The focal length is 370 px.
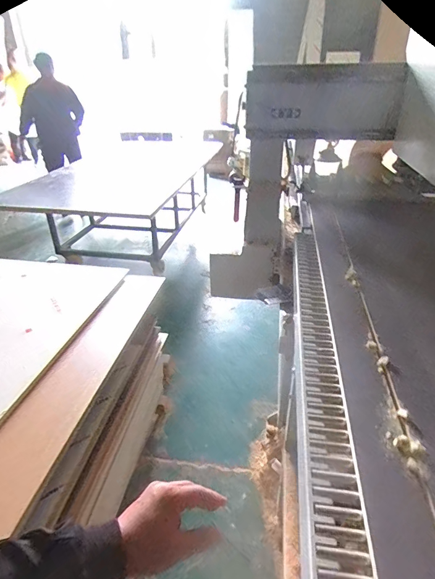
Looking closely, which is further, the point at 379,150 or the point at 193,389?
the point at 193,389

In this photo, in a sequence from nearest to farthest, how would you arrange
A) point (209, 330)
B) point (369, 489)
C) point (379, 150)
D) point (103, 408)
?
point (369, 489)
point (103, 408)
point (379, 150)
point (209, 330)

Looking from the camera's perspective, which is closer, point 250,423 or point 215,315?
point 250,423

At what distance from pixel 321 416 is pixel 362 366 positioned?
0.548ft

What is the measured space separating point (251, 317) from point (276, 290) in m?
1.291

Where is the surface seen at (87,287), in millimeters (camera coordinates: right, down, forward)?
(-618, -10, 1777)

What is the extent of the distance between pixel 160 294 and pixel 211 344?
65.6 cm

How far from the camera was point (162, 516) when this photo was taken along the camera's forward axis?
0.421 metres

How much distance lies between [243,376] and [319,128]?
4.588ft

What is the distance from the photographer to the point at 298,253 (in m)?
1.397

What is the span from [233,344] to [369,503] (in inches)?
76.15

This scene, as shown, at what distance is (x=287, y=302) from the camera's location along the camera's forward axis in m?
1.366

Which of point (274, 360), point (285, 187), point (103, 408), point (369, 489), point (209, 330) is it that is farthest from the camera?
point (209, 330)

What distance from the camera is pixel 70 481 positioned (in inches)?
39.40

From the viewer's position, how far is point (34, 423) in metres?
1.024

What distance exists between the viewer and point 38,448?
3.206 feet

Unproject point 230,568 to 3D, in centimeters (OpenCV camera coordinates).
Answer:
(4.7, 99.1, 132.8)

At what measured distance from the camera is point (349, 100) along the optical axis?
1590mm

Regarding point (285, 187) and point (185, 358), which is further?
point (185, 358)

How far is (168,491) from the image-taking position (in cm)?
43.6

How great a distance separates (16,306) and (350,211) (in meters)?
1.554

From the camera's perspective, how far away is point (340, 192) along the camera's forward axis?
1.701m

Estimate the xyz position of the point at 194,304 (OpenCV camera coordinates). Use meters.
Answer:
(-0.173, 0.111, 2.870)
